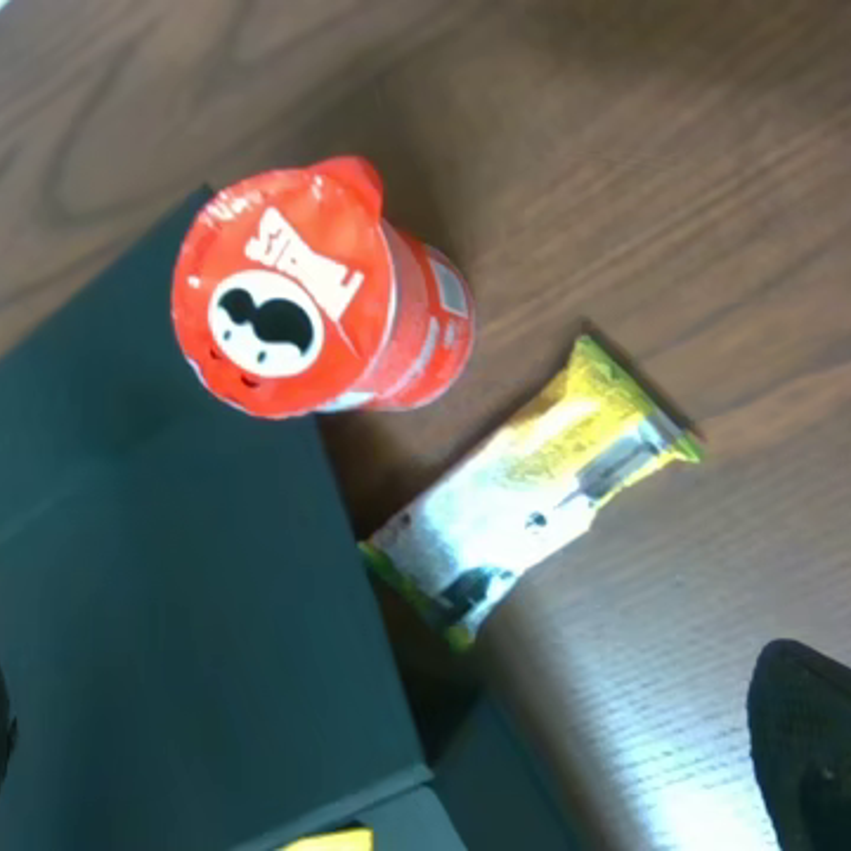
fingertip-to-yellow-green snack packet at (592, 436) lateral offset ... right: 3.0 inches
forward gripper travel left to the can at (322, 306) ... 5.4 inches
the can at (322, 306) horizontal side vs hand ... left
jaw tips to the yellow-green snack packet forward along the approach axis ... 6.4 inches
